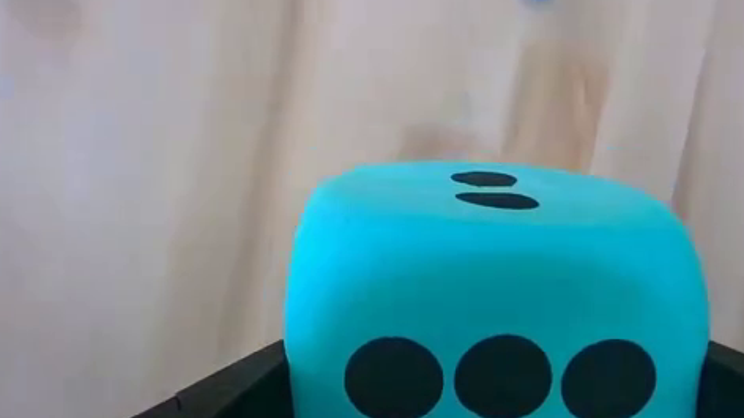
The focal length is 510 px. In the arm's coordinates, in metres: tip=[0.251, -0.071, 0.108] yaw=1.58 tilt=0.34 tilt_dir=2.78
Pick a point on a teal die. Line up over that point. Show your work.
Teal die: pixel (497, 309)
Where the gripper would land: (494, 351)
Gap right in the image: about -0.005 m
Gap up in the image: about 0.012 m
Image right, in the arm's axes = (cos(yaw), sin(yaw)) = (cos(1.58), sin(1.58)) = (-0.009, 1.000)
Image up, in the arm's axes = (-sin(yaw), cos(yaw)) = (-1.000, -0.009)
Move = gap right * image right + gap up * image up = -0.005 * (-0.009, 1.000) + 0.012 * (-1.000, -0.009) = (-0.012, -0.005) m
Target = tip + move = (0.251, -0.071) + (-0.012, -0.005) = (0.239, -0.076) m
Distance to move = sqrt((-0.012)^2 + (-0.005)^2) = 0.013 m
Lined up already (within 0.02 m)? 0.013 < 0.02, so yes
